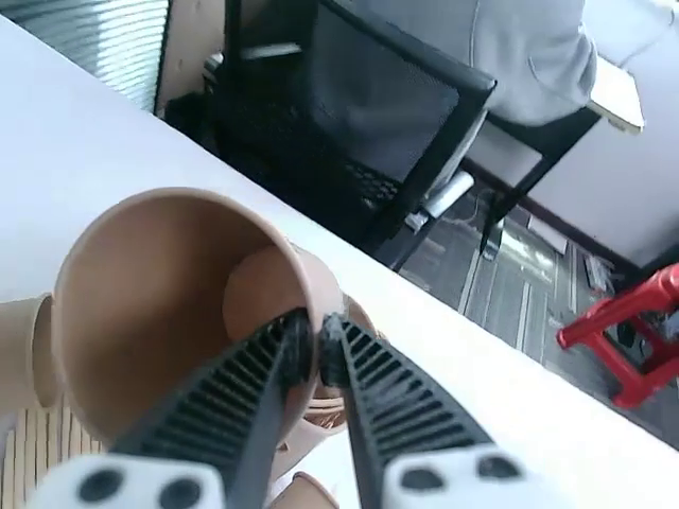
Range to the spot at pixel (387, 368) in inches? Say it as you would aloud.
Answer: four inches
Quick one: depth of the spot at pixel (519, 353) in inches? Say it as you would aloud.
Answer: twenty-one inches
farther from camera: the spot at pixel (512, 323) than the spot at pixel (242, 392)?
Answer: yes
